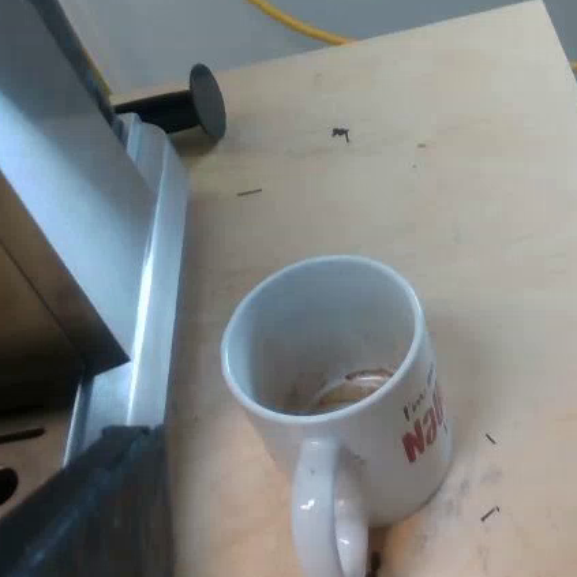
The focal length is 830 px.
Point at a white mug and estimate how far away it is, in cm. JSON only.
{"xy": [330, 323], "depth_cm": 37.5}
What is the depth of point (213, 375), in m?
0.45
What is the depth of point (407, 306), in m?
0.34
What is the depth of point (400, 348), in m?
0.37
